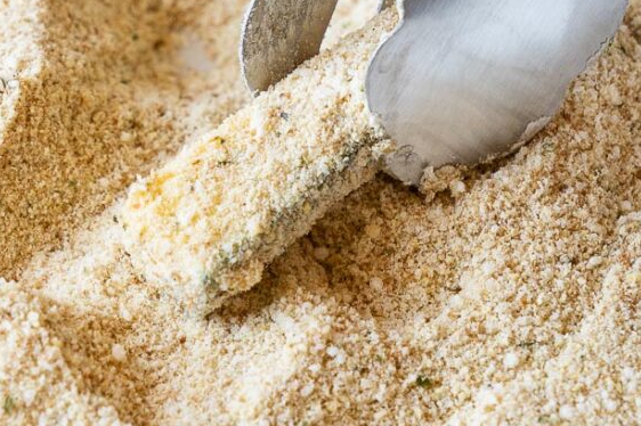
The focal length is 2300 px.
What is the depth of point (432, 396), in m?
0.346
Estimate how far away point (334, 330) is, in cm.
34.8
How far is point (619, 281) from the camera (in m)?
0.355
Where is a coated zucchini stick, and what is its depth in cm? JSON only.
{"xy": [257, 178], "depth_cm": 35.4}
